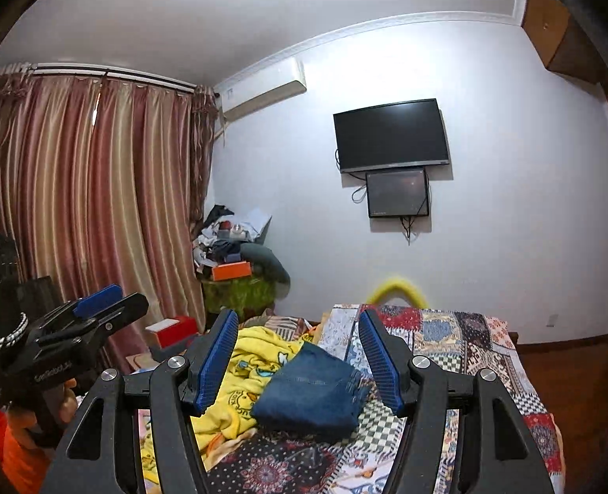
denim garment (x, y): (x=311, y=391)
